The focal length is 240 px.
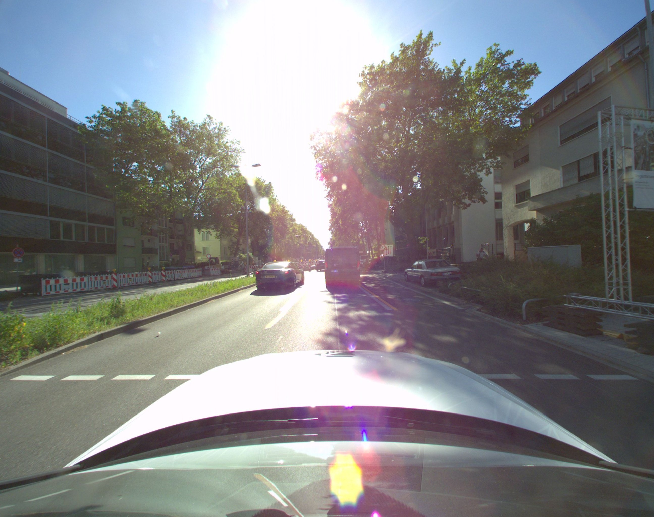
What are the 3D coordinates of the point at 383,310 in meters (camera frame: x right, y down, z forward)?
(1.54, 1.57, 7.21)

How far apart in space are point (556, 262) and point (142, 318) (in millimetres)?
13471

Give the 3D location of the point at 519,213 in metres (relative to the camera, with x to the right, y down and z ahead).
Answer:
(16.67, -3.79, 21.74)

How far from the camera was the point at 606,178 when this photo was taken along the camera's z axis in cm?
431

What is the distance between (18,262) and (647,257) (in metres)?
31.5

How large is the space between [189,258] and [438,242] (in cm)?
4518

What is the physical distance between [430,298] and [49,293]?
68.8ft

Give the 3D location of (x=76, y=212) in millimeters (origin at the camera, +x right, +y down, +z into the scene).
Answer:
(-27498, -4701, 26384)

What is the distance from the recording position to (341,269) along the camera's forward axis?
13.6 meters

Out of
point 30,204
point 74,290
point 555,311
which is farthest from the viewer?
point 30,204

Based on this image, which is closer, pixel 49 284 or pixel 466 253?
pixel 49 284

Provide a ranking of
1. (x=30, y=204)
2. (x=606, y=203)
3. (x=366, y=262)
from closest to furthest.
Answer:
1. (x=606, y=203)
2. (x=30, y=204)
3. (x=366, y=262)

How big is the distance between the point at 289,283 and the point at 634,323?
34.5ft

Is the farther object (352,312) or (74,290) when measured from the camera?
(74,290)

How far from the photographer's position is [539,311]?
19.4 ft

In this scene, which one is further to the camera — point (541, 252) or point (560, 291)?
point (541, 252)

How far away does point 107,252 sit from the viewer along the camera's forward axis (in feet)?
97.9

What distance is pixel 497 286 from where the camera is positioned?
756cm

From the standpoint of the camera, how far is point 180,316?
6784mm

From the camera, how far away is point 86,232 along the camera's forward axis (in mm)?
27153

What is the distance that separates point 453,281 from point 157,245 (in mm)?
43480

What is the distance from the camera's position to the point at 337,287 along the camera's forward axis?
512 inches

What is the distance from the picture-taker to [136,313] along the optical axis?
6.49m
